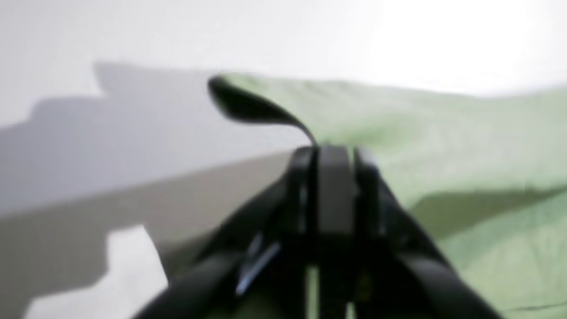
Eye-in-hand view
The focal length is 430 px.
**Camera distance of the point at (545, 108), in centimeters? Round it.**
32 centimeters

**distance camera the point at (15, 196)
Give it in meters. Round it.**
0.19 meters

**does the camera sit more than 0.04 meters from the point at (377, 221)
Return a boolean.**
true

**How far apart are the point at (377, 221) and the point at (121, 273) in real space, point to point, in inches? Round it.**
6 inches

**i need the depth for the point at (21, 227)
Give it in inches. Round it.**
8 inches

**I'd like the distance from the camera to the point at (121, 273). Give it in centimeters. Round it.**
20 centimeters

